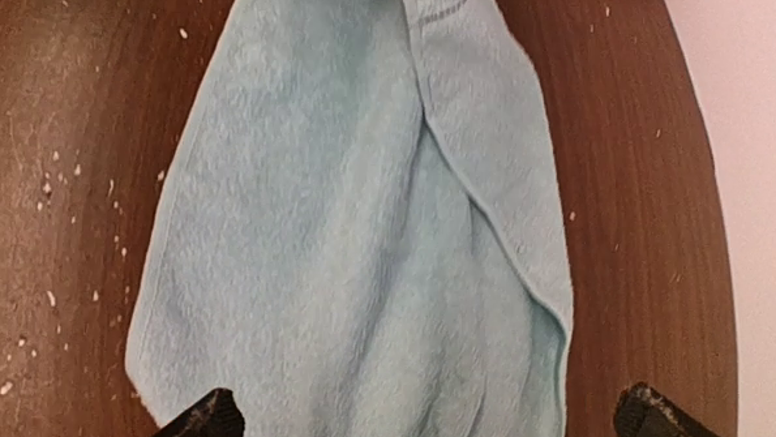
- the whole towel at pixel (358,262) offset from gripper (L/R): left by 3.3 centimeters
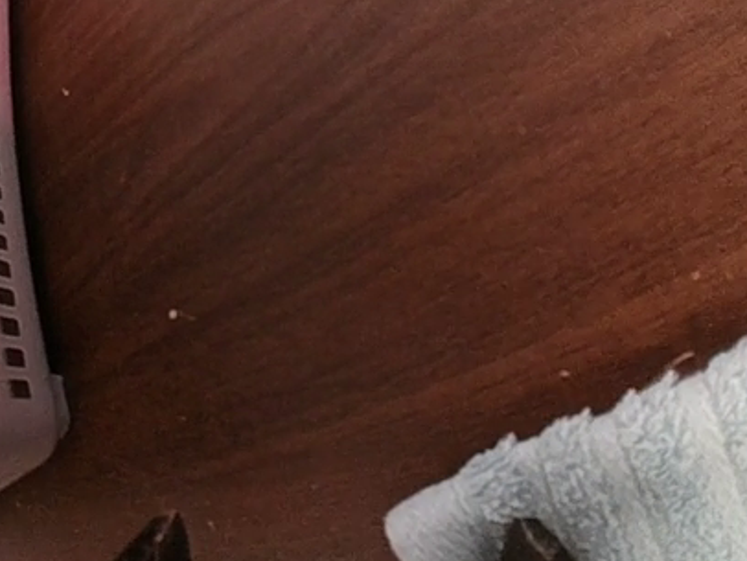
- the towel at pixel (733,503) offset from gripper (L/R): right by 5.8 centimeters
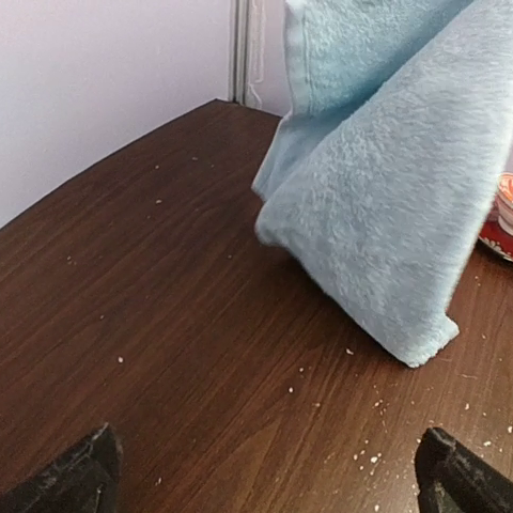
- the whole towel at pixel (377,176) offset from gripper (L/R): right by 7.9 centimeters
